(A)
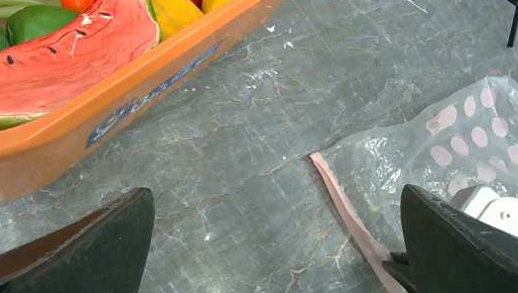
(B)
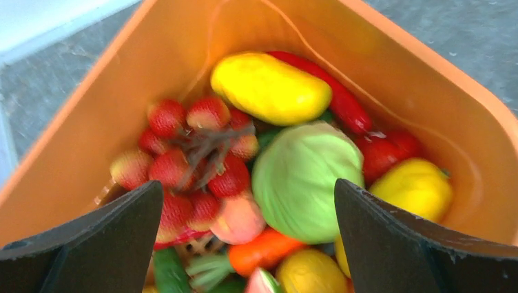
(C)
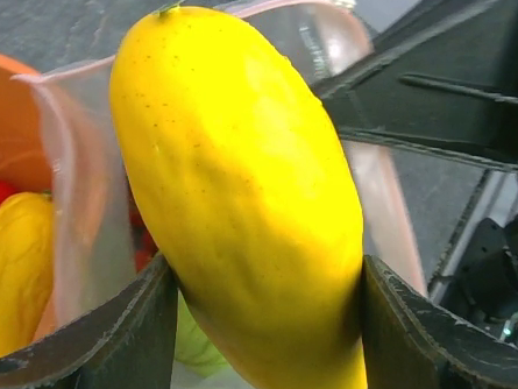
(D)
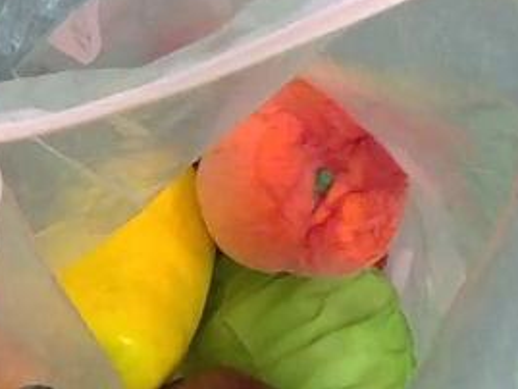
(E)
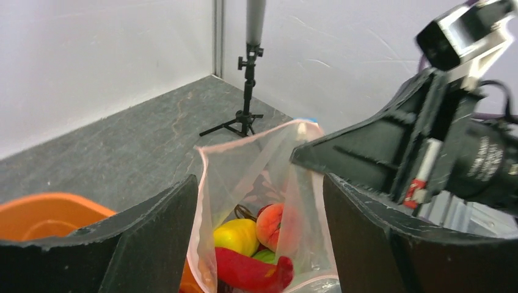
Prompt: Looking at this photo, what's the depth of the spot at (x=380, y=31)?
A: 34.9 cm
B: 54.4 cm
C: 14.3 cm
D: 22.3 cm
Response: B

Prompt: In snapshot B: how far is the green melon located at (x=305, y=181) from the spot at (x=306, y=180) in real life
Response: 0.1 cm

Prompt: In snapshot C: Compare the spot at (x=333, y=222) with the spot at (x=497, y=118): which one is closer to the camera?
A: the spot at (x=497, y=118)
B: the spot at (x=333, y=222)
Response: B

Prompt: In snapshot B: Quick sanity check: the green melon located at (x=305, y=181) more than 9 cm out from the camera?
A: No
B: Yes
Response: B

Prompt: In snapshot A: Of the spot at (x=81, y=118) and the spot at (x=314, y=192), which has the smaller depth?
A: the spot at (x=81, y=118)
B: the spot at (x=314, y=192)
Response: A

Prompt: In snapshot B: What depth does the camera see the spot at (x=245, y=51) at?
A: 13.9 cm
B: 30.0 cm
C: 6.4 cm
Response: B

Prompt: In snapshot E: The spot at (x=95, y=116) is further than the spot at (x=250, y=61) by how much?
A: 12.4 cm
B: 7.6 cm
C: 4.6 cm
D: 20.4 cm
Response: A

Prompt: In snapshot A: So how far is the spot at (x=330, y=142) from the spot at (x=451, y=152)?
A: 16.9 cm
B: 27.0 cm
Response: A

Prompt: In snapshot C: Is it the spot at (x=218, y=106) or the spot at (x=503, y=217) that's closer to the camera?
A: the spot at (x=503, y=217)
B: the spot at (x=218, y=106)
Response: B

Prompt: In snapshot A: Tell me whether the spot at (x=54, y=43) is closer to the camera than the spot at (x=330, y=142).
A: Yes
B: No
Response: A

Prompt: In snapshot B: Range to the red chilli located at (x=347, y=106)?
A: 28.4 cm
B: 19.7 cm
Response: A

